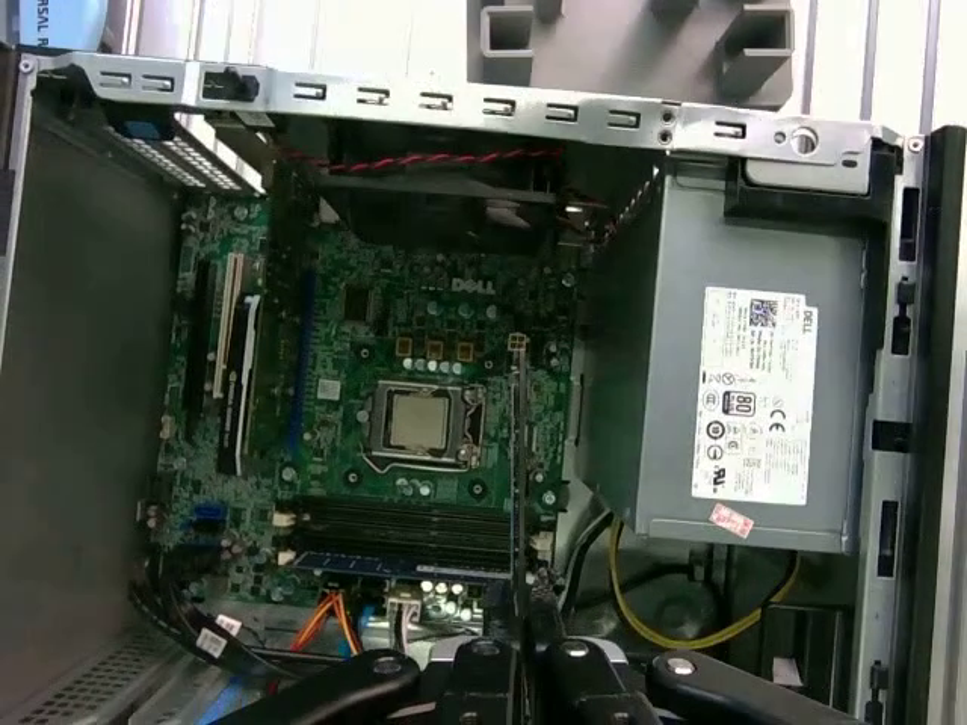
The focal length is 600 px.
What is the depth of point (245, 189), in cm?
35.6
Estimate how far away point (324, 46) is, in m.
0.381
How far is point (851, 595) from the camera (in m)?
0.226
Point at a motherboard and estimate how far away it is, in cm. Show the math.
Location: (337, 422)
Endpoints: (168, 372), (569, 418)
Apparent span = sqrt((569 - 168)**2 + (418 - 372)**2) = 404 px
True span ~ 24.6 cm
Depth = focal length * true span / apparent span = 600 * 24.6 / 404 = 36.5 cm
